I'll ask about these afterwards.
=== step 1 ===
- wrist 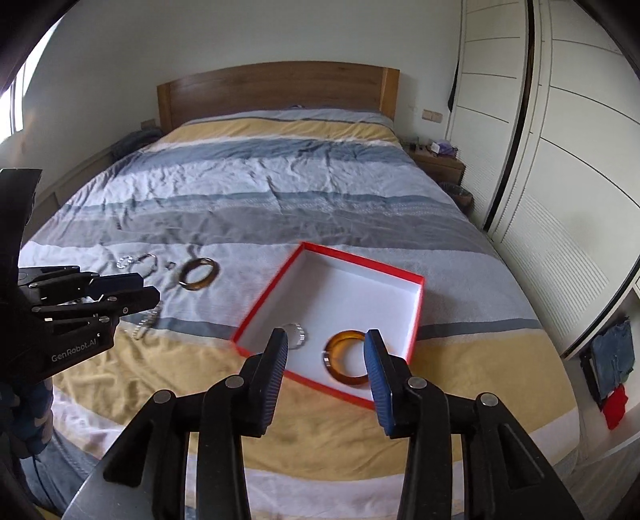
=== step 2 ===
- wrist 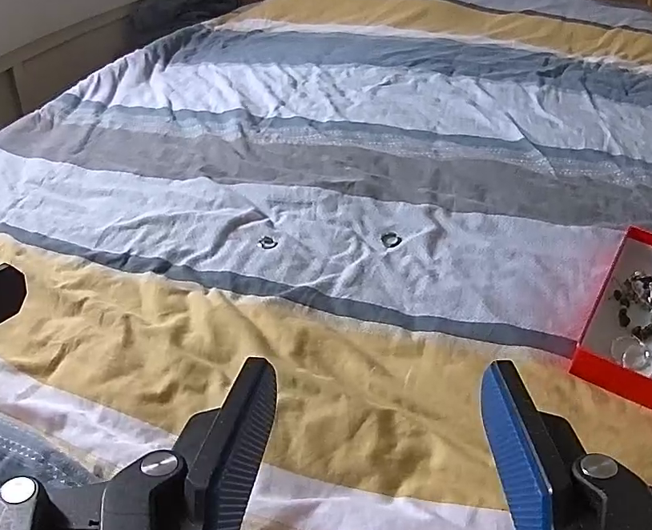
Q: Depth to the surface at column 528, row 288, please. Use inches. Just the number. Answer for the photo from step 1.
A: 36.4
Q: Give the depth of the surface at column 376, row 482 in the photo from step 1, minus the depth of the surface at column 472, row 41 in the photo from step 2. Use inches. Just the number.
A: -42.5
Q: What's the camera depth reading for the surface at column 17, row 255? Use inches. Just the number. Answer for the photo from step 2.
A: 22.2
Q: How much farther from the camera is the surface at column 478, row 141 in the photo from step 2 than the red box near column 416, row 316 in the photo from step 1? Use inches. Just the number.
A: 17.4
